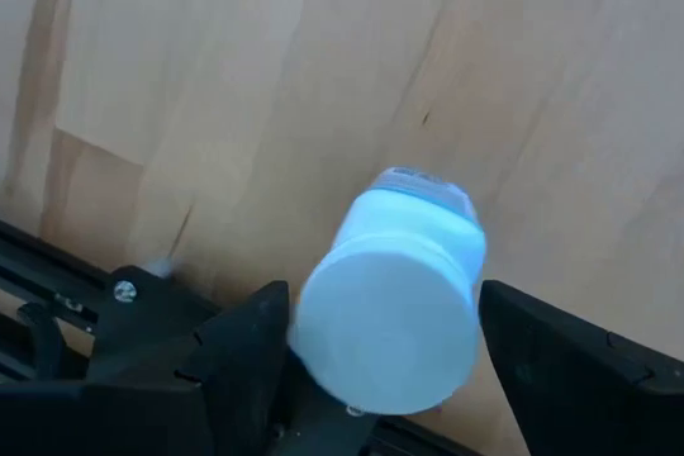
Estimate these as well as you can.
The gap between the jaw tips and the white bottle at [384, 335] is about 2 centimetres.
